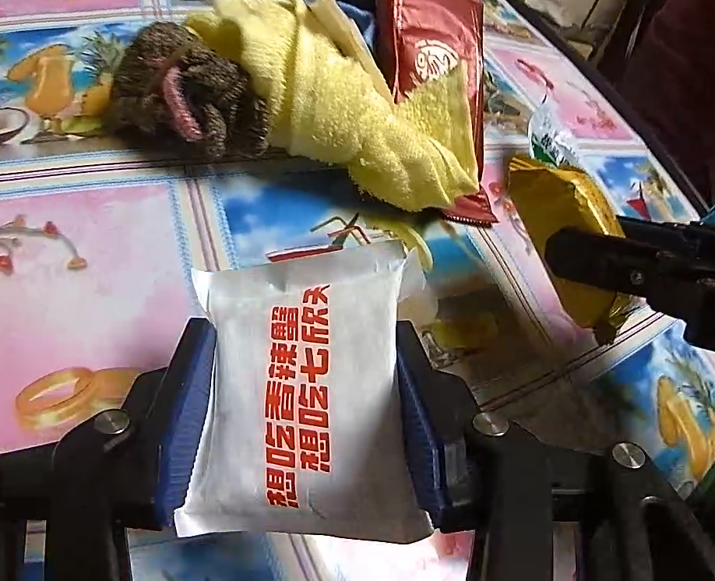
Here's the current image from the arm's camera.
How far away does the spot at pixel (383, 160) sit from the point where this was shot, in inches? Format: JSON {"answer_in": 8.2}
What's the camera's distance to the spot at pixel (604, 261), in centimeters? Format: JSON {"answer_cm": 16.0}
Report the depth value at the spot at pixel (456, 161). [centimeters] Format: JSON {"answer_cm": 22.1}
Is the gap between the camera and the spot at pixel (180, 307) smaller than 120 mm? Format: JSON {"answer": false}
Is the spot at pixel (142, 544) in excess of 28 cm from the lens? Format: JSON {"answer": false}
